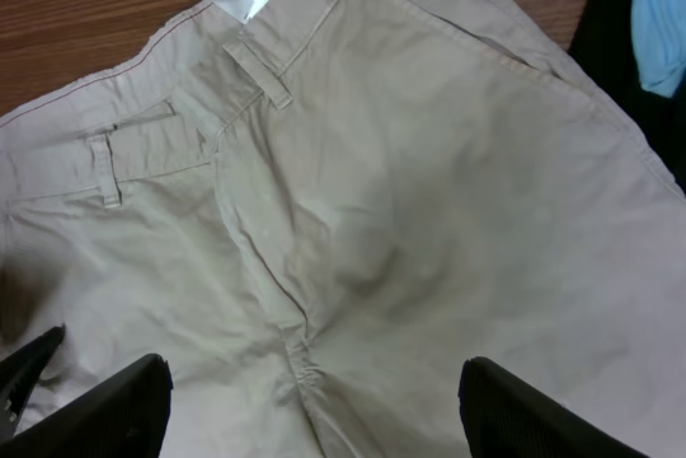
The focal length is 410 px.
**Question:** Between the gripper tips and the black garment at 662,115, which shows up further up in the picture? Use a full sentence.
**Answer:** The black garment at 662,115 is further up in the picture.

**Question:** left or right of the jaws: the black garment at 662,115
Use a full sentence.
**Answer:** Relative to my fingers, the black garment at 662,115 is on my right.

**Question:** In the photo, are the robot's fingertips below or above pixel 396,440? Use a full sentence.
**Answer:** In the photo, the robot's fingertips are above pixel 396,440.

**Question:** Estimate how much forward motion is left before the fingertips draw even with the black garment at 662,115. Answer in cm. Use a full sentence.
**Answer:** Looking down the gripper's axis, the fingertips are behind the black garment at 662,115 by 16.4 cm.

